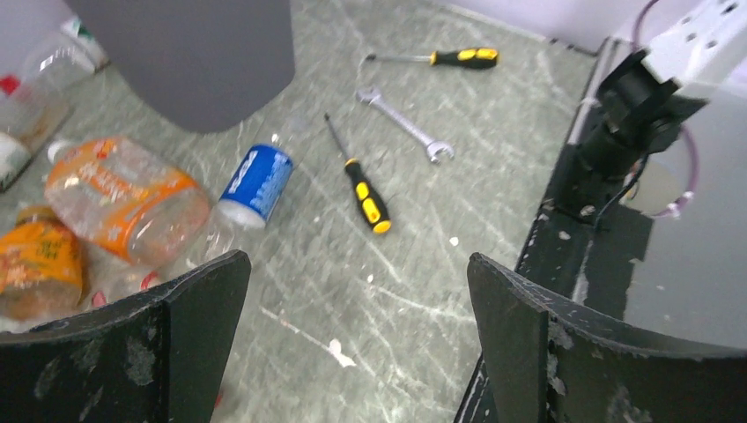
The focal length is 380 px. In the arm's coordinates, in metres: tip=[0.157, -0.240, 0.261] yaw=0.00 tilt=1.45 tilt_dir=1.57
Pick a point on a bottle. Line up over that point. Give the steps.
Bottle: pixel (128, 202)
Going straight down, the gripper lands at: (355, 371)
Gap right in the picture ≈ -0.225 m
Gap up in the picture ≈ 0.137 m
Picture right, in the arm's axes = (cos(yaw), sin(yaw)) = (cos(0.00), sin(0.00)) = (1.000, 0.000)
Picture up, in the arm's axes = (-sin(yaw), cos(yaw)) = (0.000, 1.000)
Move = gap right * picture right + gap up * picture up = -0.225 * (1.000, 0.000) + 0.137 * (0.000, 1.000) = (-0.225, 0.137) m
Target = tip + move = (0.157, -0.240) + (-0.225, 0.137) = (-0.068, -0.103) m
Distance to move = sqrt((-0.225)^2 + 0.137^2) = 0.263 m
Lined up already (within 0.02 m)? 0.263 >= 0.02, so no
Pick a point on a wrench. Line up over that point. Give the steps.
Wrench: pixel (366, 94)
Going straight down, the gripper lands at: (355, 371)
Gap right in the picture ≈ 0.004 m
Gap up in the picture ≈ 0.370 m
Picture right, in the arm's axes = (cos(yaw), sin(yaw)) = (cos(0.00), sin(0.00)) = (1.000, 0.000)
Picture up, in the arm's axes = (-sin(yaw), cos(yaw)) = (0.000, 1.000)
Move = gap right * picture right + gap up * picture up = 0.004 * (1.000, 0.000) + 0.370 * (0.000, 1.000) = (0.004, 0.370) m
Target = tip + move = (0.157, -0.240) + (0.004, 0.370) = (0.161, 0.130) m
Distance to move = sqrt(0.004^2 + 0.370^2) = 0.370 m
Lined up already (within 0.02 m)? 0.370 >= 0.02, so no
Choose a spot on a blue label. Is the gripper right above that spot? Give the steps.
Blue label: pixel (257, 182)
Going straight down, the gripper lands at: (355, 371)
Gap right in the picture ≈ -0.109 m
Gap up in the picture ≈ 0.175 m
Picture right, in the arm's axes = (cos(yaw), sin(yaw)) = (cos(0.00), sin(0.00)) = (1.000, 0.000)
Picture up, in the arm's axes = (-sin(yaw), cos(yaw)) = (0.000, 1.000)
Move = gap right * picture right + gap up * picture up = -0.109 * (1.000, 0.000) + 0.175 * (0.000, 1.000) = (-0.109, 0.175) m
Target = tip + move = (0.157, -0.240) + (-0.109, 0.175) = (0.048, -0.065) m
Distance to move = sqrt((-0.109)^2 + 0.175^2) = 0.206 m
Lined up (within 0.02 m)? 0.206 >= 0.02, so no
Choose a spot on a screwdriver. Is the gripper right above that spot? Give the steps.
Screwdriver: pixel (372, 206)
Going straight down, the gripper lands at: (355, 371)
Gap right in the picture ≈ 0.013 m
Gap up in the picture ≈ 0.166 m
Picture right, in the arm's axes = (cos(yaw), sin(yaw)) = (cos(0.00), sin(0.00)) = (1.000, 0.000)
Picture up, in the arm's axes = (-sin(yaw), cos(yaw)) = (0.000, 1.000)
Move = gap right * picture right + gap up * picture up = 0.013 * (1.000, 0.000) + 0.166 * (0.000, 1.000) = (0.013, 0.166) m
Target = tip + move = (0.157, -0.240) + (0.013, 0.166) = (0.170, -0.074) m
Distance to move = sqrt(0.013^2 + 0.166^2) = 0.167 m
Lined up (within 0.02 m)? 0.167 >= 0.02, so no
